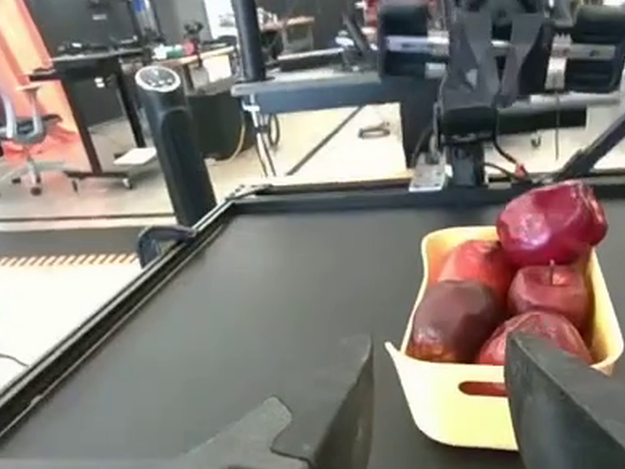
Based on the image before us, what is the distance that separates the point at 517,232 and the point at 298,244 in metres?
0.36

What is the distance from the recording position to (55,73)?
170.58 inches

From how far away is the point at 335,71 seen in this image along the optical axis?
3.776ft

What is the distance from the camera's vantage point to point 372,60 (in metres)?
1.12

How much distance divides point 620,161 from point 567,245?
471 mm

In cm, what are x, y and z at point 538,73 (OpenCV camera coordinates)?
(16.4, -11.7, 36.3)

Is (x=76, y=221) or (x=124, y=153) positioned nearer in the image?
(x=76, y=221)

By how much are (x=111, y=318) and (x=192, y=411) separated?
204mm

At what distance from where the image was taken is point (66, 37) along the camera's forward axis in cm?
439.1

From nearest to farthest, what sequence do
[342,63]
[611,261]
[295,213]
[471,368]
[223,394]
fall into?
[471,368] → [223,394] → [611,261] → [295,213] → [342,63]

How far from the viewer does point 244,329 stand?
538mm

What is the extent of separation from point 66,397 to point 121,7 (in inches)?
173.77

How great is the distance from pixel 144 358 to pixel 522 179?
539 mm

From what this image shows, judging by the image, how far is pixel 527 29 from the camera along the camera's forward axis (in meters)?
0.34

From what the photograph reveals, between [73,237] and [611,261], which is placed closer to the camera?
[611,261]

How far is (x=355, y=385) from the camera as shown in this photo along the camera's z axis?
0.08m

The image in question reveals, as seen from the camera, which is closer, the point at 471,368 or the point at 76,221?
the point at 471,368

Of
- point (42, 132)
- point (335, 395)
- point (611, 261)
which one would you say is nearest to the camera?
point (335, 395)

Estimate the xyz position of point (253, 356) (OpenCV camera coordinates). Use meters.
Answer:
(-0.052, 0.113, 0.489)

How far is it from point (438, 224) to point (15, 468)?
0.68 m

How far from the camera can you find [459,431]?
0.33m

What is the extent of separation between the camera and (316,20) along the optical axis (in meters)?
5.03

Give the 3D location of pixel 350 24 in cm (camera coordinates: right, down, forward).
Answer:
(8.8, -46.2, 117.5)
